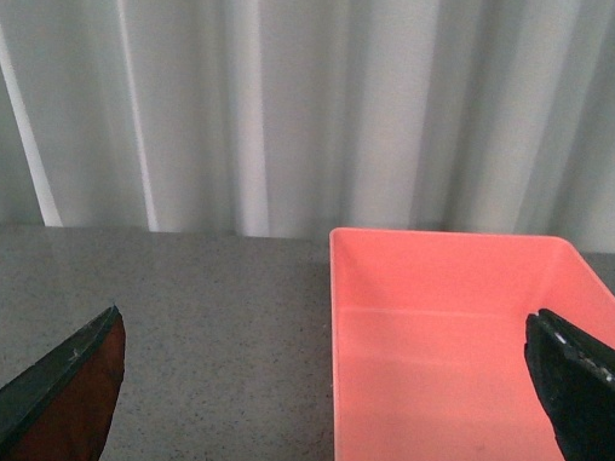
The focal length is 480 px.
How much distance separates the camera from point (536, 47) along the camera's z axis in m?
0.543

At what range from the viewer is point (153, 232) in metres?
0.681

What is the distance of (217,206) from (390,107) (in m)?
0.281

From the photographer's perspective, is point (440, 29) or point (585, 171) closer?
point (440, 29)

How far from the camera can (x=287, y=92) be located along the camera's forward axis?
58.5 centimetres

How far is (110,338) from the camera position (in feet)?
0.301

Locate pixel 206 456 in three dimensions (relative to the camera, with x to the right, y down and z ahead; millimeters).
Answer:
(-83, 185, 394)

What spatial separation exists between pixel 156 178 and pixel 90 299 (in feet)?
0.601

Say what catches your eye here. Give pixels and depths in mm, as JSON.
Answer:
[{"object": "bin", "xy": [447, 366], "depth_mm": 487}]

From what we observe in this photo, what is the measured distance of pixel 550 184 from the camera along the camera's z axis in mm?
657

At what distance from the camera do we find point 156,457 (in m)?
0.391

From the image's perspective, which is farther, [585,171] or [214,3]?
[585,171]

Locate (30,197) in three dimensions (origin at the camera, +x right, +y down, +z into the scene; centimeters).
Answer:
(-41.0, -4.8, 68.6)

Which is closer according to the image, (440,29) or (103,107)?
(440,29)

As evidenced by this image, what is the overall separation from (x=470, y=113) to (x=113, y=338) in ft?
1.969

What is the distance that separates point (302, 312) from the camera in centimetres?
54.4

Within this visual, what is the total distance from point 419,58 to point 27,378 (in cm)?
55.5

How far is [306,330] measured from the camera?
0.520 meters
